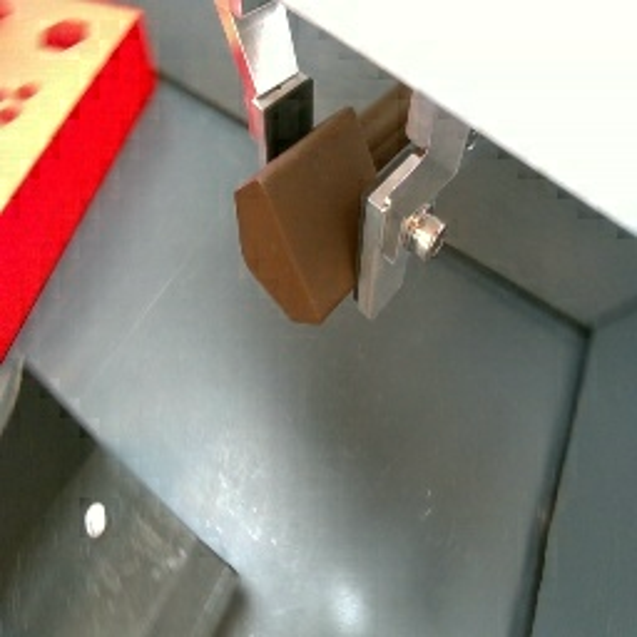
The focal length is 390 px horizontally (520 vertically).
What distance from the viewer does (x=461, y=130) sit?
97mm

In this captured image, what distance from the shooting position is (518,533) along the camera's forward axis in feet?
0.659

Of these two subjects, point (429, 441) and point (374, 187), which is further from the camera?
point (429, 441)

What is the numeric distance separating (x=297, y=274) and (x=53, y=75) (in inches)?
10.54

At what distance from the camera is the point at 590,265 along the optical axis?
23.8cm

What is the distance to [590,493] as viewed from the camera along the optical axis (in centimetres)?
19.0

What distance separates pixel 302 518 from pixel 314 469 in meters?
0.021

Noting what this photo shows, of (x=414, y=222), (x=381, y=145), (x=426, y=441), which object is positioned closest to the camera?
(x=414, y=222)

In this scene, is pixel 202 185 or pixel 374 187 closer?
pixel 374 187

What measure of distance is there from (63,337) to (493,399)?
0.881ft

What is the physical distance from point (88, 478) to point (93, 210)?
0.524 feet

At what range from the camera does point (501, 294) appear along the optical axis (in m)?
0.263

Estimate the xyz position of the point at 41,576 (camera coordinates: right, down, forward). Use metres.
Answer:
(-0.128, 0.092, 0.183)

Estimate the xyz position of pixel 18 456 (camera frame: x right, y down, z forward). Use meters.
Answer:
(-0.126, 0.045, 0.166)

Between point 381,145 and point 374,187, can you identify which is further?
point 381,145

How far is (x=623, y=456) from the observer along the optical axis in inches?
7.51

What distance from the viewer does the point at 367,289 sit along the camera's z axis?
123mm

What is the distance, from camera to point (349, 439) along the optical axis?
22.1cm

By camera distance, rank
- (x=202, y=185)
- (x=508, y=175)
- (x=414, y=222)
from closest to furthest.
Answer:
(x=414, y=222) → (x=508, y=175) → (x=202, y=185)

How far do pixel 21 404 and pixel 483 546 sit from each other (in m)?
0.221

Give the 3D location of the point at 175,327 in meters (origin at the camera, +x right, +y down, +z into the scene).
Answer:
(-0.087, 0.004, 0.249)

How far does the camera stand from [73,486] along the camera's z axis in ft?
0.656

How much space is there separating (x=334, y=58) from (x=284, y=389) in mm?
187
